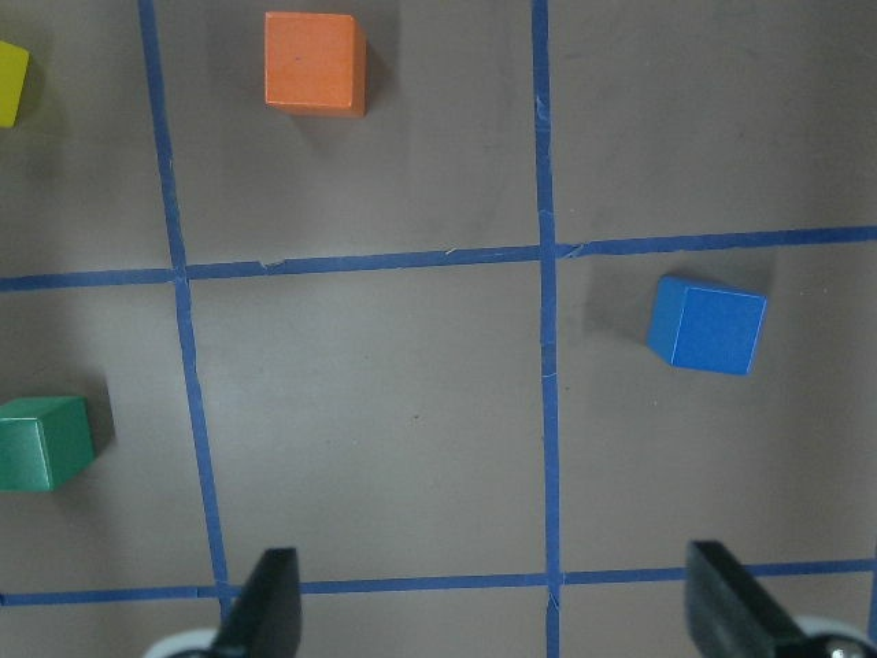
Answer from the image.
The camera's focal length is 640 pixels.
(1) To bring the yellow block located at (14, 58) within the gripper's grasp, should the gripper travel toward the camera image's right side?
Solution: no
(2) Trimming the picture strip by strip from its bottom, does the yellow block located at (14, 58) survive longer than the green block located at (47, 446)?
Solution: yes
(3) If the next step is backing off from the green block located at (47, 446), which way, right or left in the camera image, should the gripper head?
Solution: right
(4) If I slice the image with a vertical cut through the gripper, which piece, right or left, would contain the green block located at (47, 446)?
Solution: left
